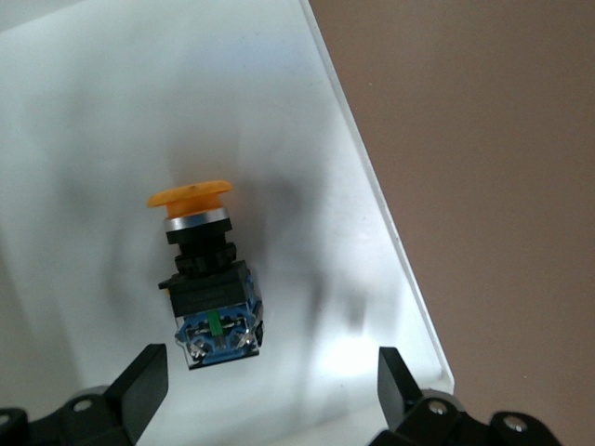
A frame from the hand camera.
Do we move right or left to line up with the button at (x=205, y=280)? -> Left.
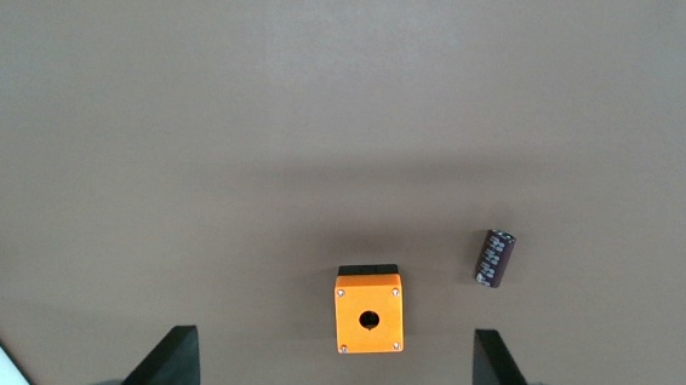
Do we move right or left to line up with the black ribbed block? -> Right.
